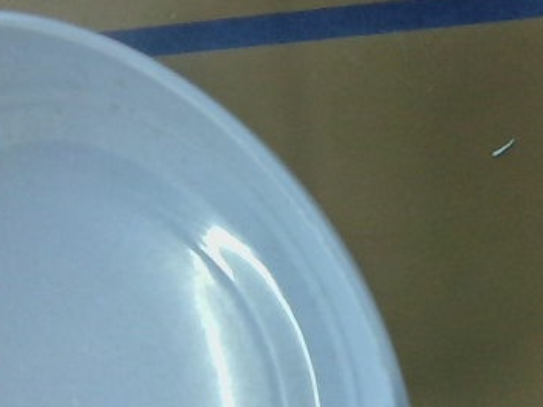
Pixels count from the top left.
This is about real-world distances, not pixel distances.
### How far are the spot at pixel (116, 353) and the spot at pixel (413, 147) from each other?
Around 11.3 cm.

### What's the camera depth reading for the spot at pixel (413, 147)?
Around 23.6 cm.

### Work out whether the spot at pixel (116, 353) or the spot at pixel (432, 133) is the more distant one.
The spot at pixel (432, 133).

### Which is further into the scene, the spot at pixel (505, 270) or the spot at pixel (79, 51)?
The spot at pixel (505, 270).

### So how far away from us is the spot at pixel (61, 138) in this picture?
Around 19.0 cm.

### What distance separates the spot at pixel (212, 239) from the camera?
Around 18.6 cm.

### Estimate the true distance between the spot at pixel (432, 133) and the spot at pixel (61, 138).
Around 11.4 cm.

### Give the 3D distance separating the spot at pixel (79, 51) and the spot at pixel (212, 239).
Around 5.5 cm.

